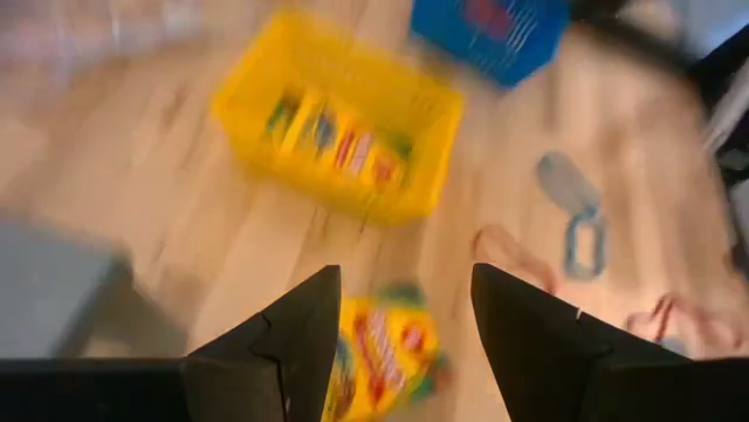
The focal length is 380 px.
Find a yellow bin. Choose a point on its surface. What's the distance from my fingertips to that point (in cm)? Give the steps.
Where the fingertips would meet: at (412, 281), depth ≈ 11.0 cm
Yellow bin: at (306, 60), depth ≈ 29.8 cm
Ahead = object depth - fingertip depth = 29.8 - 11.0 = 18.8 cm
Right of the fingertips ≈ -6.6 cm
Down from the fingertips ≈ -14.1 cm
Straight-line distance = sqrt(ahead^2 + right^2 + down^2) = sqrt(18.8^2 + (-6.6)^2 + (-14.1)^2) = 24.4 cm
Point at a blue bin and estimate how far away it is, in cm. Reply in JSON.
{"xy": [529, 22], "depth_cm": 43.0}
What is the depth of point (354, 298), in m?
0.257
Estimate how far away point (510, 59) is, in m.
0.372
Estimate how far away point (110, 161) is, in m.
0.247
